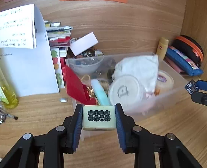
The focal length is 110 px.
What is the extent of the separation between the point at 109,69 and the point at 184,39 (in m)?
0.359

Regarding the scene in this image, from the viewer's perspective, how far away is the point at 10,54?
0.177 m

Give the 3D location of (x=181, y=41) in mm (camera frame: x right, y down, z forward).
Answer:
(330, -174, 366)

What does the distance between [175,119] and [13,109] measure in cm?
39.2

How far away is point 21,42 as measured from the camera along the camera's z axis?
135mm

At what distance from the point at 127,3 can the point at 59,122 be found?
38.8 cm

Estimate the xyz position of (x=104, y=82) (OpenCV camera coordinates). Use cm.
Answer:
(0.3, -0.2, 24.9)

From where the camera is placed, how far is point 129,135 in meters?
0.075

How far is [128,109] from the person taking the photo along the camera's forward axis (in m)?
0.160

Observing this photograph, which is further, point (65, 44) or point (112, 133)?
point (65, 44)

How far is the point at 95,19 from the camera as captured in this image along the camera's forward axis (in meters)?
0.305

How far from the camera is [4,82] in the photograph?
180 mm

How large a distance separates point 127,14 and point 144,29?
0.094 meters

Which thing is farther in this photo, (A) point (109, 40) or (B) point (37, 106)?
(A) point (109, 40)

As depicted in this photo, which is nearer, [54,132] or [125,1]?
[54,132]

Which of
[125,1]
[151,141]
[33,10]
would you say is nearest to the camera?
[151,141]

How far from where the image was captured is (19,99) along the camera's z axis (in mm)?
236

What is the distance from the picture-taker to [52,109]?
0.231 m

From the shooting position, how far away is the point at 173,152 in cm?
5.0

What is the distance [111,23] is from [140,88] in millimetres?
253

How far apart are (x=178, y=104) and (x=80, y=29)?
0.357 meters

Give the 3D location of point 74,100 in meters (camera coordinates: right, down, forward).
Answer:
(-0.041, 0.024, 0.156)

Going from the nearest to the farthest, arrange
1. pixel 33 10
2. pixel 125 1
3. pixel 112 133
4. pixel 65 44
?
pixel 33 10 → pixel 112 133 → pixel 65 44 → pixel 125 1
